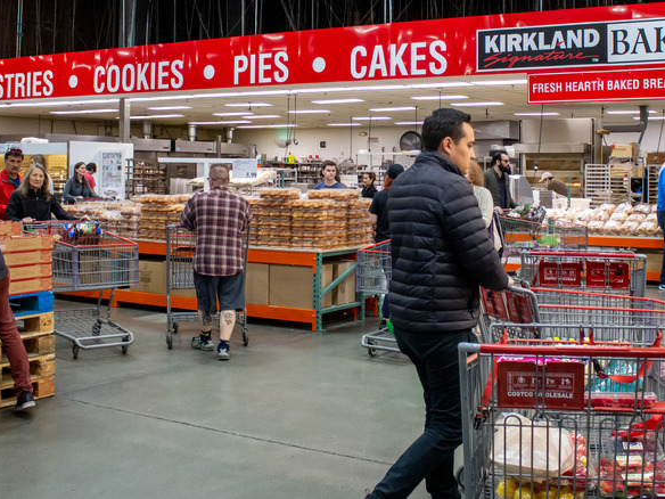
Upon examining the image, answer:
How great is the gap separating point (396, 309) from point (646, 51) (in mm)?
7767

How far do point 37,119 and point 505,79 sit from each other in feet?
49.9

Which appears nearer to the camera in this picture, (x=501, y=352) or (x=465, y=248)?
(x=501, y=352)

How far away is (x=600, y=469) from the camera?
8.48 feet

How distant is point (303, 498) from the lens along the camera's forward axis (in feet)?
12.0

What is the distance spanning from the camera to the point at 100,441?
4465 mm

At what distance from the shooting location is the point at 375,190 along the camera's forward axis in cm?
1165

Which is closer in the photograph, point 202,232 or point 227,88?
point 202,232

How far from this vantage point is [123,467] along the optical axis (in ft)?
13.3

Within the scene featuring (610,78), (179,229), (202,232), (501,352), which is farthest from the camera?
(610,78)

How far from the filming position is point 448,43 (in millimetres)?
10751

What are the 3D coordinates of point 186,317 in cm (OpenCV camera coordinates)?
(-139, 64, 765)

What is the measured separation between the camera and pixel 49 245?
17.8ft

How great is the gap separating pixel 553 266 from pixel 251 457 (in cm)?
247

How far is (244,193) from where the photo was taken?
10.5m

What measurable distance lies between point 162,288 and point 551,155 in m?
9.73

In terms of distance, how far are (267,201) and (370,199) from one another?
1.29 meters

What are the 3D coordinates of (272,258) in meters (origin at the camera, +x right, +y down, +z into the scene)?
(-0.60, 0.09, 8.15)

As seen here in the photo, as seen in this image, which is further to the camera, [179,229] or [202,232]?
[179,229]

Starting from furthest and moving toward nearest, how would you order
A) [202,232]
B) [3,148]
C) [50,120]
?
[50,120] > [3,148] > [202,232]

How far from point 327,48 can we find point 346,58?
35cm

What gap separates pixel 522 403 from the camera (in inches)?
97.9

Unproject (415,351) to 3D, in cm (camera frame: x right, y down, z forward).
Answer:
(32, 40, 314)
